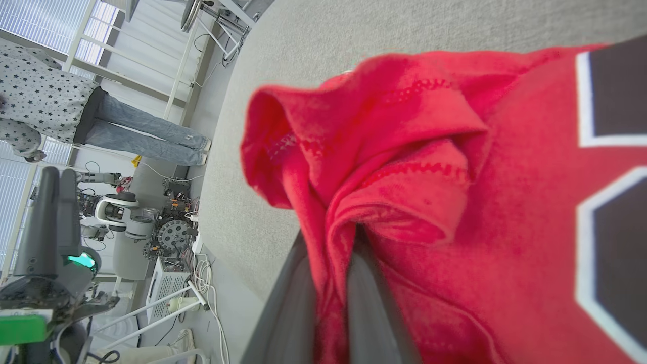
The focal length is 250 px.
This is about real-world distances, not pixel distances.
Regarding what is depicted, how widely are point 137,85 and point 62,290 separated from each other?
330.8 cm

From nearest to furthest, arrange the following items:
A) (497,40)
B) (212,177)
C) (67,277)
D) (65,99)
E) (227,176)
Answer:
(497,40) → (67,277) → (227,176) → (212,177) → (65,99)

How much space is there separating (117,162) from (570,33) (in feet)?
10.139

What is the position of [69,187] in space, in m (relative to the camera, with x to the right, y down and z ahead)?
(-0.215, 0.005, 0.202)

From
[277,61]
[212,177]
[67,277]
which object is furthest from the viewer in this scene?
[212,177]

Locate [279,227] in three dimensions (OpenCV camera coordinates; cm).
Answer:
(-4.4, 4.7, 25.1)

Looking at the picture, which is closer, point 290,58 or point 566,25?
point 566,25

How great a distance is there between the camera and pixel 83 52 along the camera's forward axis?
2.337 meters

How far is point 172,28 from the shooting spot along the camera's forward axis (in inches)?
104.22

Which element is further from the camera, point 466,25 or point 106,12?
point 106,12

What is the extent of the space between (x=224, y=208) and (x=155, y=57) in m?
3.206

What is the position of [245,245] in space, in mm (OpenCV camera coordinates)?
(-96, 80, 308)

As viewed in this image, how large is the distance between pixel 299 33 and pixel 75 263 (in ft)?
1.069

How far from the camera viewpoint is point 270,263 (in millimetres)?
258

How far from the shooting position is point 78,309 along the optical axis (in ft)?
0.668

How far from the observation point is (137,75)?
265.7cm

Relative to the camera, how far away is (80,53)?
233.3 cm

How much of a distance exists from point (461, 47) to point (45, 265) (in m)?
0.328

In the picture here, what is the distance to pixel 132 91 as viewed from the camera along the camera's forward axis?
267.7 cm

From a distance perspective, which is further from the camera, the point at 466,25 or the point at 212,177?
the point at 212,177

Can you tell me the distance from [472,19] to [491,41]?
0.021 meters

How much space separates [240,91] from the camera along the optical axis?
0.422m

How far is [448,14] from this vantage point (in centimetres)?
14.7
